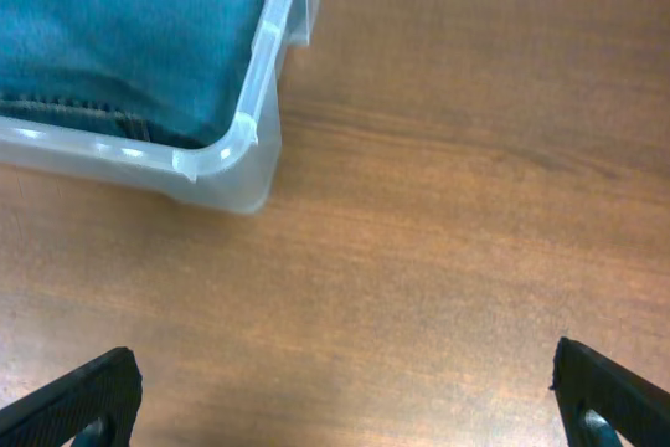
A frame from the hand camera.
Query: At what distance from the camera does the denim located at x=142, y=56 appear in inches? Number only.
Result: 10.1
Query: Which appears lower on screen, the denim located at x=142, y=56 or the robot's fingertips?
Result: the robot's fingertips
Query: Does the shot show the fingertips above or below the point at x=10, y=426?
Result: above
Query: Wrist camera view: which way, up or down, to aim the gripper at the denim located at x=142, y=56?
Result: up
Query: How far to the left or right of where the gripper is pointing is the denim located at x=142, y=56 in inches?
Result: left: 4.8
